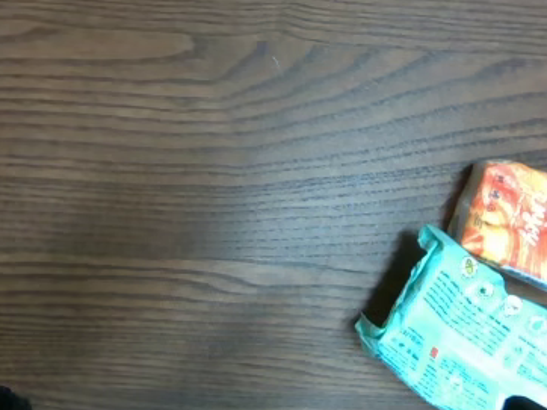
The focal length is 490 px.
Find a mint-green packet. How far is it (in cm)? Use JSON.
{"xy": [473, 345], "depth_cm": 25.0}
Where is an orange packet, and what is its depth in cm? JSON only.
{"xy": [534, 224], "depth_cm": 24.9}
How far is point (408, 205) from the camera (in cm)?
27.2
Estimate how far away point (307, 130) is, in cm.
26.9
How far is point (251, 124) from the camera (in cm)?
26.8
